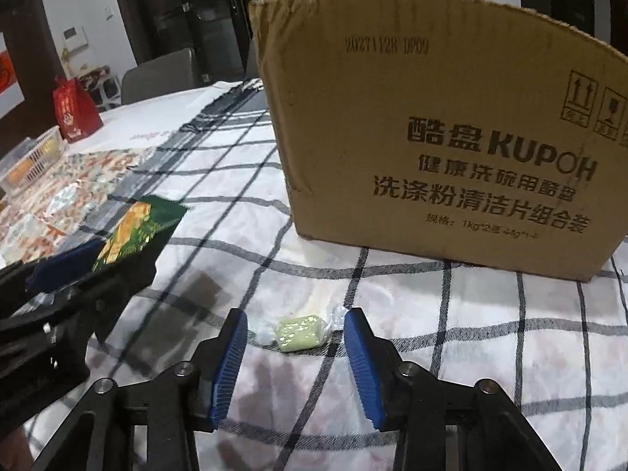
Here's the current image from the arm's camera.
Q1. More than 4 centimeters wide: is that true of the small pale green candy located at (302,331)?
A1. nope

Q2. Is the red gift bag located at (78,118) farther from the camera than the big cardboard box located at (440,126), or is it the other way around?
A2. the red gift bag

